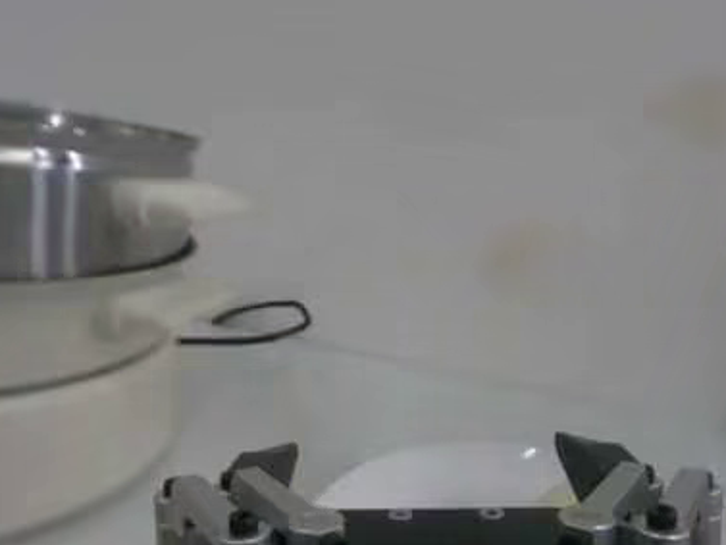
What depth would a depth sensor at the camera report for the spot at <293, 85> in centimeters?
Around 69.3 cm
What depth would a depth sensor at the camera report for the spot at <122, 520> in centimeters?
Around 35.2 cm
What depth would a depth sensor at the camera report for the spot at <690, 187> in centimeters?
Around 60.0 cm
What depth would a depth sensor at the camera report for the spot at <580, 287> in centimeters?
Around 63.6 cm
